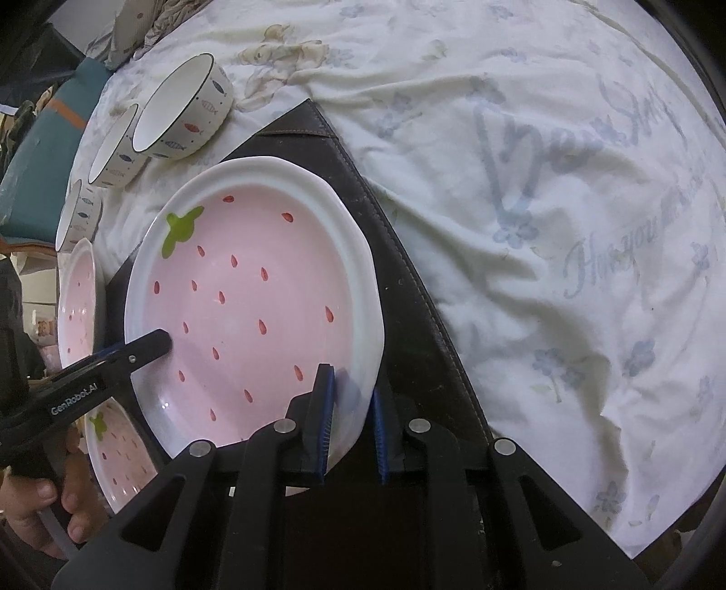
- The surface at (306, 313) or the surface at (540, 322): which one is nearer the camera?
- The surface at (540, 322)
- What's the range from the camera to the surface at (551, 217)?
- About 9.8 cm
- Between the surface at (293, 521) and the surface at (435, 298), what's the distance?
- About 16.9 cm
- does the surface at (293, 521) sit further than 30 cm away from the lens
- No
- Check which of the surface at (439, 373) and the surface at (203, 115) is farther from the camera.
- The surface at (203, 115)
